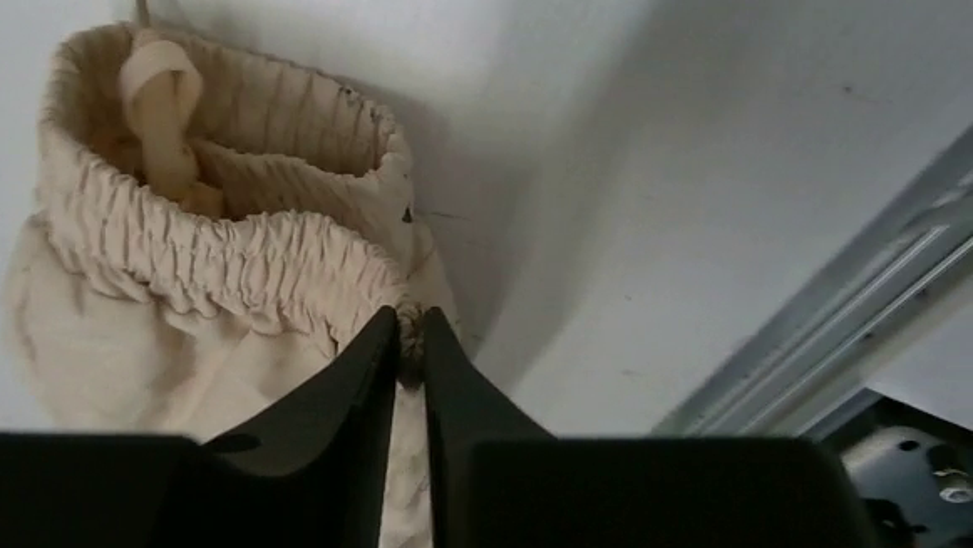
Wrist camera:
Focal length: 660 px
Prompt: Taking the top-left corner as the origin, which would have the maximum y pixel coordinate, the elastic waistband near x=203, y=268 or the drawstring near x=159, y=109?
Response: the elastic waistband

Prompt: Fill the blank with left or right so the sentence is correct for the camera view: 'The gripper is not to the ___ of the drawstring near x=159, y=109.'
Response: left

Prompt: When handing tools across in bottom-to-top image order, which of the elastic waistband near x=203, y=268 or the drawstring near x=159, y=109 passes over first?
Response: the elastic waistband

